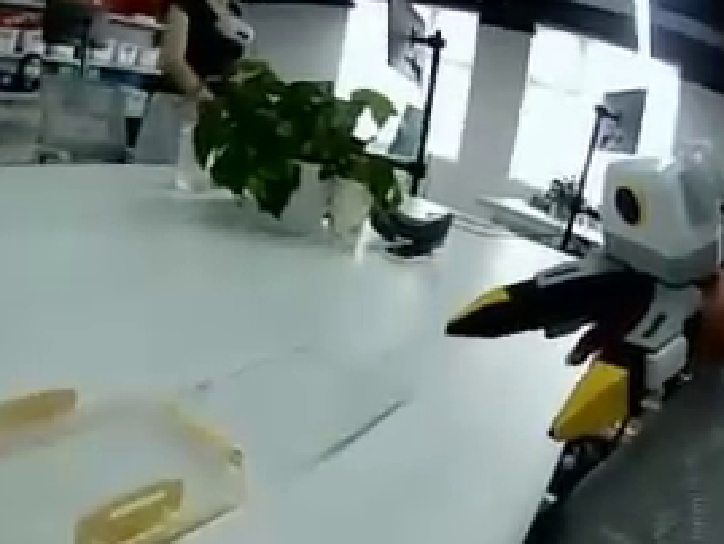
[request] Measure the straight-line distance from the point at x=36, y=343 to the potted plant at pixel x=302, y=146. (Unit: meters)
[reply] 0.612 meters
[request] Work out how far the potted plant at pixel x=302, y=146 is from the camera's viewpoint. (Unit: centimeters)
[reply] 91.6 centimeters
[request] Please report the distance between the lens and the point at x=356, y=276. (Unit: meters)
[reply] 0.784 meters
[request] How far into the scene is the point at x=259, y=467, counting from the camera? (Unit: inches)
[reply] 12.7 inches
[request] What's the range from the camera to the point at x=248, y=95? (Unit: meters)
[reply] 0.919 meters
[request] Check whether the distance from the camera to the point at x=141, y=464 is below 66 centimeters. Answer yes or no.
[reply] yes
